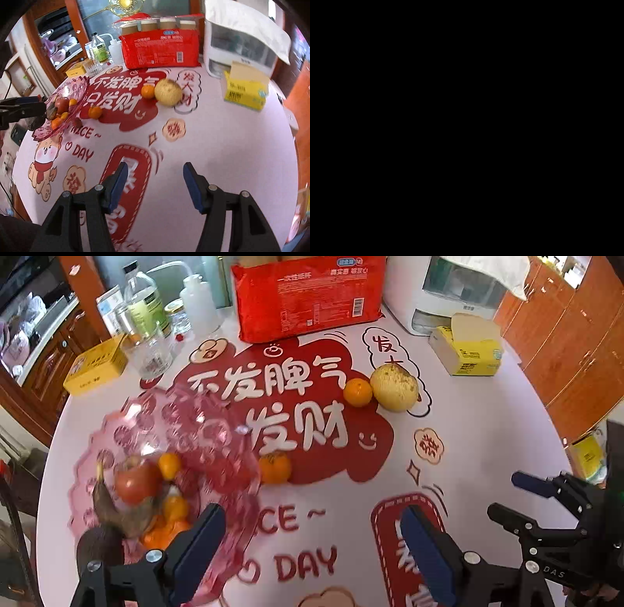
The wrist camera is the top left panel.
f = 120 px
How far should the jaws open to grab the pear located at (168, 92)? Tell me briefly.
Looks like 6.8 cm.
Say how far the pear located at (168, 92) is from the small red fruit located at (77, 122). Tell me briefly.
Close to 25.7 cm.
